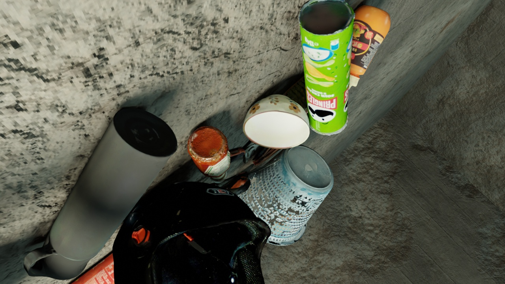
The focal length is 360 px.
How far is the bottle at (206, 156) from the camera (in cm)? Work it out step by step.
Opposite edges: (213, 126), (213, 179)
Actual size across the line of sight ≈ 8.9 cm
Size in the image = 179 - 126 = 53 px
Distance from the camera = focal length · actual size / size in the image = 360 · 8.9 / 53 = 60.5 cm
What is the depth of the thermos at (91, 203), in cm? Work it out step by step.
Opposite edges: (155, 116), (53, 278)
Actual size across the line of sight ≈ 21.3 cm
Size in the image = √((155 - 53)² + (278 - 116)²) = 191 px
Distance from the camera = focal length · actual size / size in the image = 360 · 21.3 / 191 = 40.1 cm
